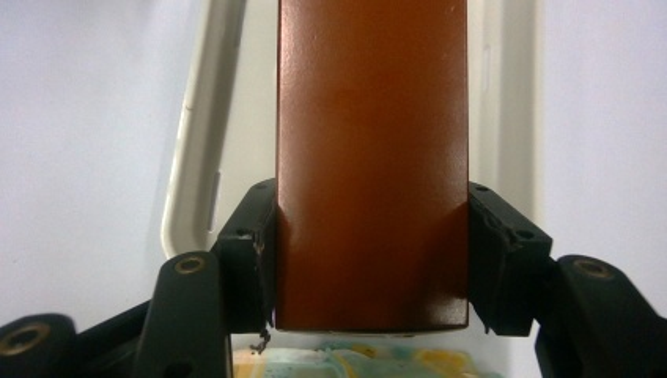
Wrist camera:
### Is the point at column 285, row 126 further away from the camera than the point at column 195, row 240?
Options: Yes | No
No

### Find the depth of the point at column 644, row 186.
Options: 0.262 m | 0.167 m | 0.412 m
0.262 m

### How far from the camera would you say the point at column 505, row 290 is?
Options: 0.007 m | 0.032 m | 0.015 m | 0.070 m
0.070 m

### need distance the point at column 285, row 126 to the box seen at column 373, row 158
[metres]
0.023 m

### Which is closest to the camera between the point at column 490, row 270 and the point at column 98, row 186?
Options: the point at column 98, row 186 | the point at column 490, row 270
the point at column 490, row 270

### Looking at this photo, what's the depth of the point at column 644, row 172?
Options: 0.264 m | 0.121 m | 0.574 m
0.264 m

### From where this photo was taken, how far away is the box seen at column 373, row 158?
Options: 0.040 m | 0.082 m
0.082 m

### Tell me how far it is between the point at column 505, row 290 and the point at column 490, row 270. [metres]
0.005 m

